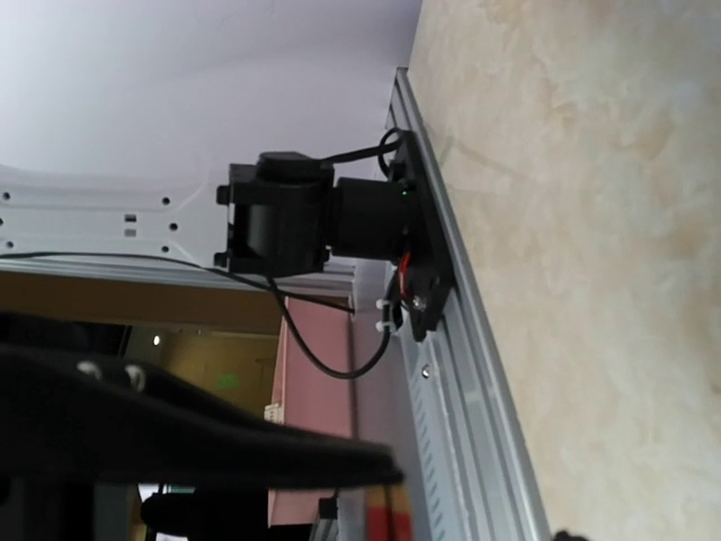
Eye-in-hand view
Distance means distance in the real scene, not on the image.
A straight line from the spot at pixel column 676, row 143 to the spot at pixel column 219, row 349 would be 481.9 cm long.
A straight line from the spot at pixel column 427, row 255 to the spot at pixel column 26, row 493 would be 31.2 cm long.
A straight line from the spot at pixel column 222, row 32 to the spot at pixel column 599, row 352 would be 50.3 cm long.
The scene depth at the spot at pixel column 219, row 349 is 476.1 cm.
In this image, the depth of the spot at pixel column 599, row 352 is roughly 19.4 cm.
In this photo, of the spot at pixel column 676, row 143 and the spot at pixel column 26, row 493, the one closer to the camera is the spot at pixel column 26, row 493.
Between the spot at pixel column 139, row 266 and the spot at pixel column 427, row 255, the lens is nearest to the spot at pixel column 427, row 255.
The camera's distance to the spot at pixel column 222, row 32 comes out to 55.4 cm.
